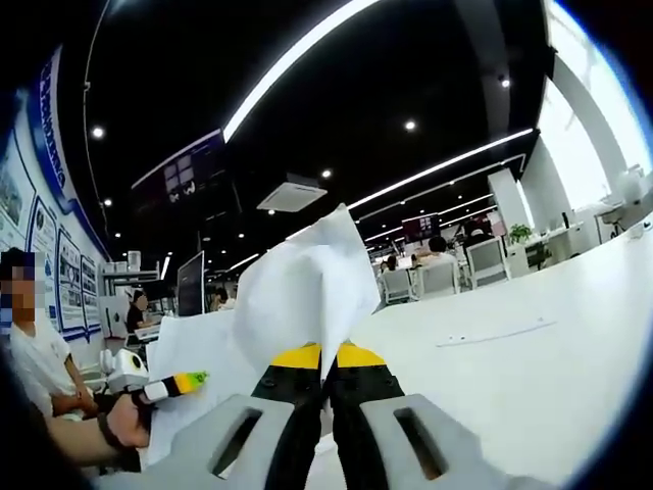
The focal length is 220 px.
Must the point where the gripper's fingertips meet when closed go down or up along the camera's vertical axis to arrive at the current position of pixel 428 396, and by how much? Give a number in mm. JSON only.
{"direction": "down", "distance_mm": 160}

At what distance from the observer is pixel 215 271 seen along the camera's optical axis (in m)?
5.663

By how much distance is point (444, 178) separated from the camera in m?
4.476

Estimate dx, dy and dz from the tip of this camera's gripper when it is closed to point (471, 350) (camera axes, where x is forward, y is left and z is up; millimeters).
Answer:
(186, -272, -146)

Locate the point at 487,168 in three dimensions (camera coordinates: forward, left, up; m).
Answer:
(3.826, -3.837, 1.889)

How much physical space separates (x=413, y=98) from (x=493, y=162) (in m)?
3.303

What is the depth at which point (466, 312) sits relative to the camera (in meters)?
0.554

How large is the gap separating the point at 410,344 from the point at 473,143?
14.380ft

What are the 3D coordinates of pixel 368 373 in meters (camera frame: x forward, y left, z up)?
(0.089, -0.020, -0.060)

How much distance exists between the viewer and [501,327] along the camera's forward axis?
34.3 cm

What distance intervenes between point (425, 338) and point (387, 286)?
3439 mm

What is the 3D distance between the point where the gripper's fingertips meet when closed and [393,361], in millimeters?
359

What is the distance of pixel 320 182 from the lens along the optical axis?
393.9cm

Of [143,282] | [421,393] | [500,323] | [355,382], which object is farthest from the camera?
[143,282]

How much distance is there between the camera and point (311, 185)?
11.323ft

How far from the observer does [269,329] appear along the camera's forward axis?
6.28 inches

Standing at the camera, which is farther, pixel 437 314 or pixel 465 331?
pixel 437 314

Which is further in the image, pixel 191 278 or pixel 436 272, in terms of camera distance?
pixel 436 272

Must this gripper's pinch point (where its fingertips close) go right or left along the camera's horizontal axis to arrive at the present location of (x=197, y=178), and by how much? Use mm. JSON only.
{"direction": "left", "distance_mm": 514}

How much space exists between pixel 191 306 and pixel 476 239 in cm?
256.7

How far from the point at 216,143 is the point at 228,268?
18.609 feet

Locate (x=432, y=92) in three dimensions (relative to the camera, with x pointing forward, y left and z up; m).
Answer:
(1.985, -1.360, 2.012)

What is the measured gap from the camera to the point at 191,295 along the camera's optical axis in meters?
0.675

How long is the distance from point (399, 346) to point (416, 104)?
3.000m

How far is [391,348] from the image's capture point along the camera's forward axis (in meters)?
0.489

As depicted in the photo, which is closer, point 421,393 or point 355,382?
point 355,382

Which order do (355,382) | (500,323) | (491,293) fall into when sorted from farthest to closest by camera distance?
(491,293) > (500,323) > (355,382)
